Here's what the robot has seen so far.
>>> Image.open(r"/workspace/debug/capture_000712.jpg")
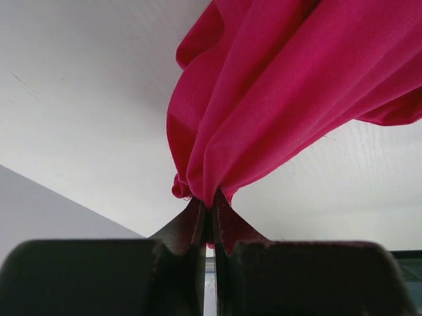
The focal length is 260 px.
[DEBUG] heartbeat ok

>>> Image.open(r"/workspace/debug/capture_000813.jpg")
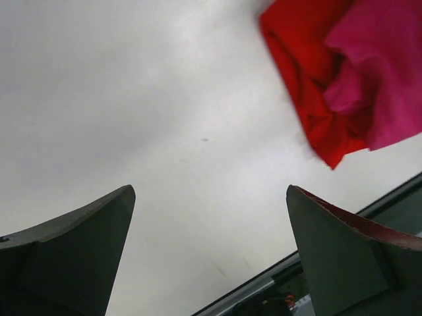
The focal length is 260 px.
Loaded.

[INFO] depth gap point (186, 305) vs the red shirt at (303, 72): 0.146 m
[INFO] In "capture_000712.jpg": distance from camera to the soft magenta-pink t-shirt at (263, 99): 0.113 m
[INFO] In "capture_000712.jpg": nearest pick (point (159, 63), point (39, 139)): point (159, 63)
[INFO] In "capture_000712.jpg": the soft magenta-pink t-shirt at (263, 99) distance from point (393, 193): 0.174 m
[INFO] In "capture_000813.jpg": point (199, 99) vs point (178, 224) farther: point (178, 224)
